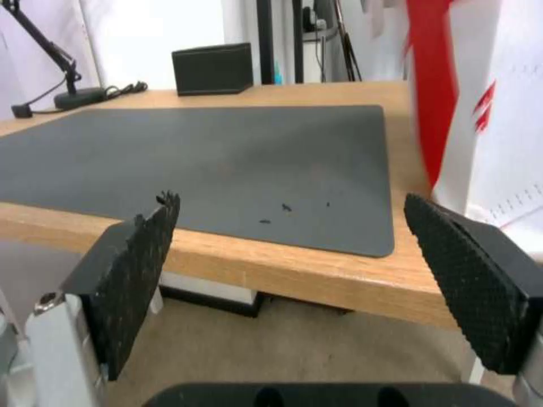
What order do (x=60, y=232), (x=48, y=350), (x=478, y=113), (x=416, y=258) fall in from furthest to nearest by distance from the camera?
1. (x=60, y=232)
2. (x=416, y=258)
3. (x=478, y=113)
4. (x=48, y=350)

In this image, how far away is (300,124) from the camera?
507 millimetres

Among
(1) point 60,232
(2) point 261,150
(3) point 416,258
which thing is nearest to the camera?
(3) point 416,258

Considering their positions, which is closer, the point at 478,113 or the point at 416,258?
the point at 478,113

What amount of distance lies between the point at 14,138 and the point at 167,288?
87.0cm

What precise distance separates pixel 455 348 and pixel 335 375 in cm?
47.1

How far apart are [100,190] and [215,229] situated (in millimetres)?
203

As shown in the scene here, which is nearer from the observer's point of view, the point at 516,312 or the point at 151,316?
the point at 516,312

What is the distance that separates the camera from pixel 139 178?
1.279 ft

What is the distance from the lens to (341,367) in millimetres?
1032

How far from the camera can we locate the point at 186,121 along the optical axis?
58.9cm

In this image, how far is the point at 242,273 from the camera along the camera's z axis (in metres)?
0.26

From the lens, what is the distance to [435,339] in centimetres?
108.1

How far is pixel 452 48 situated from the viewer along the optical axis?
20.1 cm

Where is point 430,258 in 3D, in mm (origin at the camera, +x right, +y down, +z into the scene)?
(64, 17, 111)

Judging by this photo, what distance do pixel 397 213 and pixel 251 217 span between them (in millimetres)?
149

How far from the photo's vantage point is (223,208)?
30.9 cm

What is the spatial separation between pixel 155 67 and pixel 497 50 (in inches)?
39.65

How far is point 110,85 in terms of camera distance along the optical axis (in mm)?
1048

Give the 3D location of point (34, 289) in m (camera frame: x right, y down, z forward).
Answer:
(-0.952, 0.257, 1.095)

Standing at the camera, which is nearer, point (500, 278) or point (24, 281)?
point (500, 278)

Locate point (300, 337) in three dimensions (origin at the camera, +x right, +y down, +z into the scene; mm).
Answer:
(116, 414, 1142)

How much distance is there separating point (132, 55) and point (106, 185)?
75.3 centimetres
